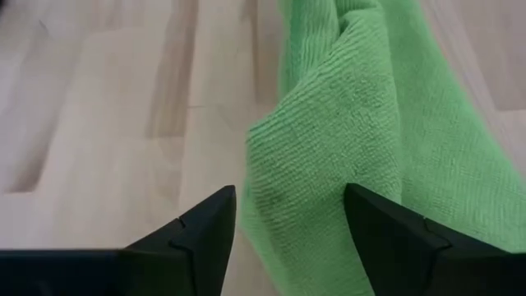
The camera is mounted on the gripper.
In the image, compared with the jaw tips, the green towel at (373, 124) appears higher.
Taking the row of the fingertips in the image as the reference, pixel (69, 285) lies below it.
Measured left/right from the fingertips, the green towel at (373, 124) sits 3 centimetres right.
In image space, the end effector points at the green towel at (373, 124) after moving up.
